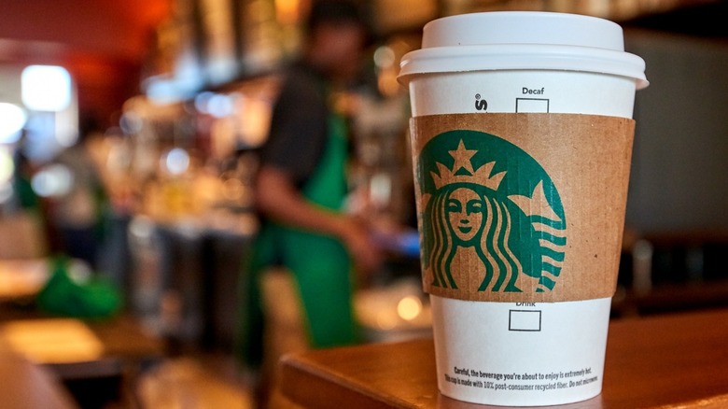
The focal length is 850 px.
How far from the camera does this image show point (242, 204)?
664 cm

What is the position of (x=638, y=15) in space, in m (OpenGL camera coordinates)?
(1.10, 0.76, -3.40)

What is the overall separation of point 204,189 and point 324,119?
205 inches

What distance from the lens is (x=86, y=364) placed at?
7.16ft

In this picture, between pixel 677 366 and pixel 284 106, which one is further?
pixel 284 106

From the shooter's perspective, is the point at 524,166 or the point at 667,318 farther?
the point at 667,318

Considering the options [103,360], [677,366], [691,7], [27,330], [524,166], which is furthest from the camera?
[691,7]

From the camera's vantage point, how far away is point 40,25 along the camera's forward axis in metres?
1.88

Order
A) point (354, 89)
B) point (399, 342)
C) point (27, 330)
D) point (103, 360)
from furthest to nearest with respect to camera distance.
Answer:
point (354, 89) > point (27, 330) > point (103, 360) > point (399, 342)

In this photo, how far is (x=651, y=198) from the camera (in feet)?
9.33

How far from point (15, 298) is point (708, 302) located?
2357mm

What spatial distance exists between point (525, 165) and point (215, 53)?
24.6ft

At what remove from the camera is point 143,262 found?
7266mm

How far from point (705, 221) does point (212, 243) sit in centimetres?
416

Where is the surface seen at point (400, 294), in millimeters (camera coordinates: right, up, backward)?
(139, -339, -3197)

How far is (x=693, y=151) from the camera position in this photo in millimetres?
2961

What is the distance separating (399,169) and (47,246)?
11.2 feet

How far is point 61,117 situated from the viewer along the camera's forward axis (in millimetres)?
13633

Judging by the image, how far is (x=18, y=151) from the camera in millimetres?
7699

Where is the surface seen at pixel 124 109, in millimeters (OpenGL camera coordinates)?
(-2836, 1122, -10078)

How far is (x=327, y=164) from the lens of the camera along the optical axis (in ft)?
9.39

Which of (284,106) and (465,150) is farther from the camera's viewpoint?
(284,106)

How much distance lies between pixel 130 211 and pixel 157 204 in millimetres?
340
